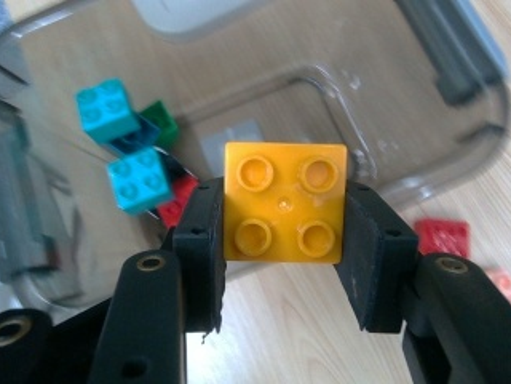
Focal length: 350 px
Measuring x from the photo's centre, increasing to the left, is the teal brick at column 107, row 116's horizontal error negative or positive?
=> positive
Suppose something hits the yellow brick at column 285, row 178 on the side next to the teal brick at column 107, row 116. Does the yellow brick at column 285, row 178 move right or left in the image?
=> right
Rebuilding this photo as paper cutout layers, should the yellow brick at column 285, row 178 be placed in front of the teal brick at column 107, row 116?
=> yes
